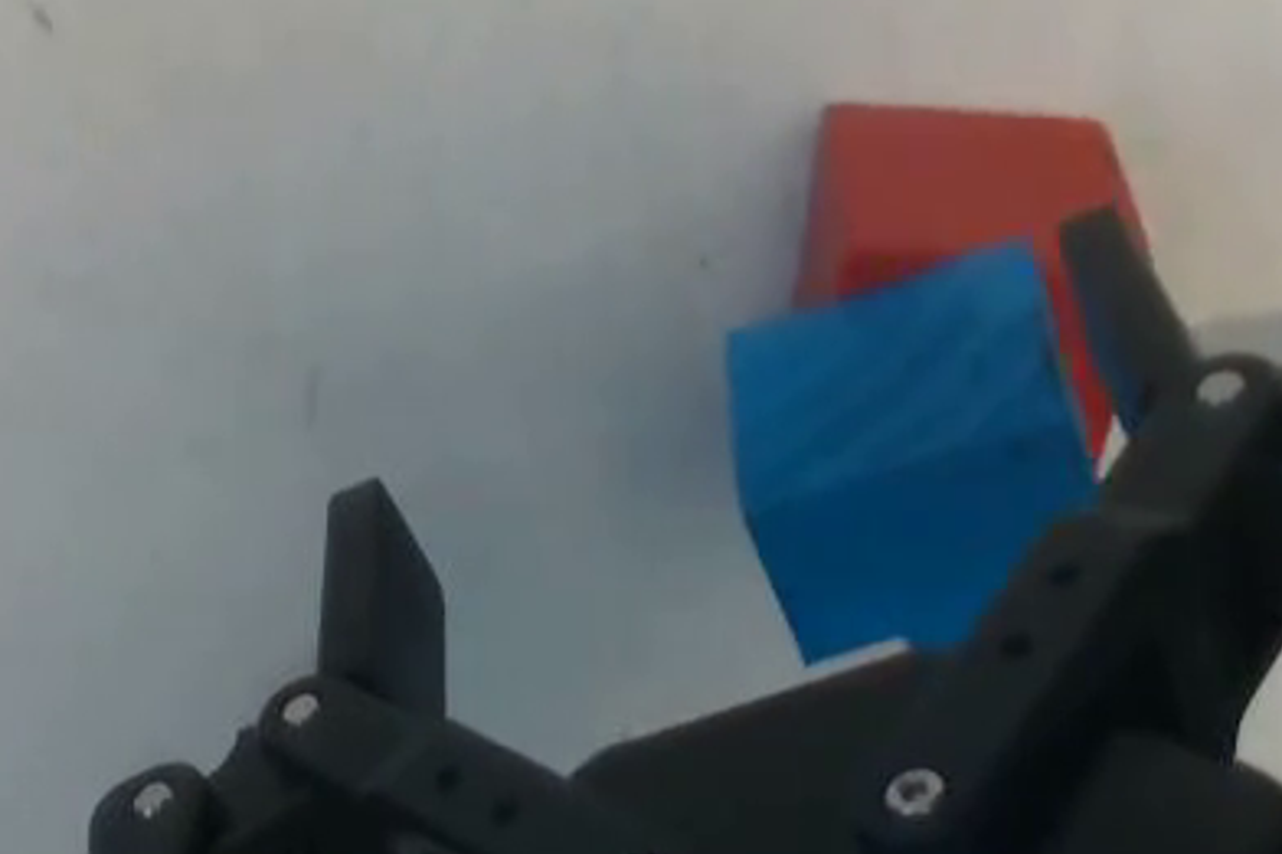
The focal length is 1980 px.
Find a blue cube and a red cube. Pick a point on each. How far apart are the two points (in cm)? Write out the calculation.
Blue cube: pixel (910, 446), depth ≈ 27.5 cm
Red cube: pixel (917, 184), depth ≈ 32.4 cm
Difference across the image ≈ 4.9 cm
Depth difference = 32.4 − 27.5 = 4.9 cm
Straight-line distance = √(difference across the image² + depth difference²) = √(4.9² + 4.9²) = 6.9 cm
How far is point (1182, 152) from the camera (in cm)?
34.9
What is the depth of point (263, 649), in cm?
44.1
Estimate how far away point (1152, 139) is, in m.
0.35
